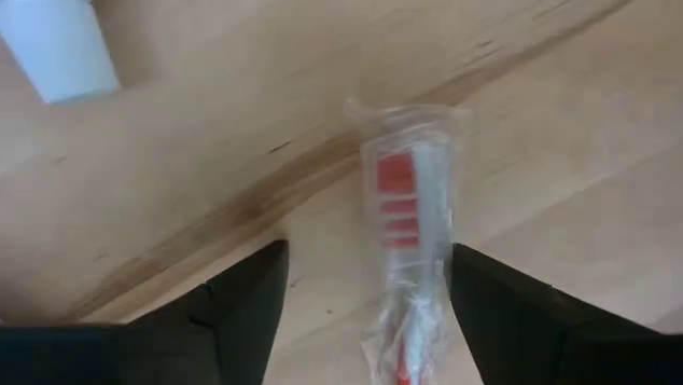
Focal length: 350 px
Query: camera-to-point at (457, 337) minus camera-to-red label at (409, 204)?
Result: 0.027 m.
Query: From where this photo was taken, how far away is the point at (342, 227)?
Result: The camera is 0.110 m from the point at (342, 227).
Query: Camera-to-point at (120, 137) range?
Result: 0.093 m.
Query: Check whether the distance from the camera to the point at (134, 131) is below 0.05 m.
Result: no
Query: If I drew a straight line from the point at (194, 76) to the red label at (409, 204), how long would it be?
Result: roughly 0.068 m
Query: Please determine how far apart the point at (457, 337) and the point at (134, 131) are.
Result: Around 0.127 m.
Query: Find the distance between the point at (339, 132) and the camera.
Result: 0.099 m.
